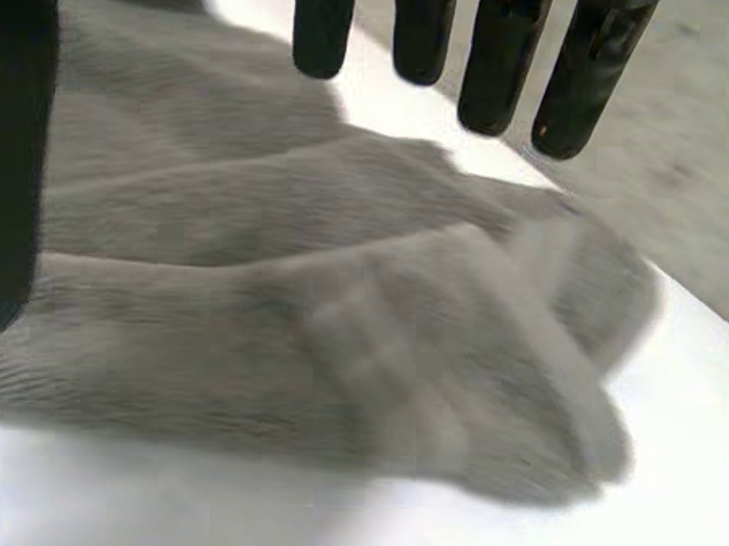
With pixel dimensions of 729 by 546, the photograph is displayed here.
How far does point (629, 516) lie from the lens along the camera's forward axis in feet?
0.956

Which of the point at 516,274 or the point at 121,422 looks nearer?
the point at 121,422

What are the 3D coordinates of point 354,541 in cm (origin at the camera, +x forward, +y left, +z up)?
(19.5, 0.3, -8.2)

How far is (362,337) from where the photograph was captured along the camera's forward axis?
0.232m

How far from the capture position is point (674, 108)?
0.578 m

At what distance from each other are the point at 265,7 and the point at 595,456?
517mm

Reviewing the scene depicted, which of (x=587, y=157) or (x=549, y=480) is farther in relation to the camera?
(x=587, y=157)

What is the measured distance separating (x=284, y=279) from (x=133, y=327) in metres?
0.061

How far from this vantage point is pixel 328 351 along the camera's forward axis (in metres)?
0.221

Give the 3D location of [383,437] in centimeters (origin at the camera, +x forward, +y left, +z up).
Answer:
(21.5, -0.6, -5.5)

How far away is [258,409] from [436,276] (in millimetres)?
102

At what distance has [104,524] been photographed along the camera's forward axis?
0.514 ft

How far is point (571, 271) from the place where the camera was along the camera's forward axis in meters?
0.313

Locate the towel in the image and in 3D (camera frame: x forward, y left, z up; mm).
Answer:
(281, 310), at (222, 29, -13)

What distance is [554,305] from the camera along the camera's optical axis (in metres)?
0.291

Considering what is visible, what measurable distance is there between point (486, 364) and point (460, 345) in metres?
0.012

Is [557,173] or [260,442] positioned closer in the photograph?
[260,442]

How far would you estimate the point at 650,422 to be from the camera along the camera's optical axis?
0.374 metres
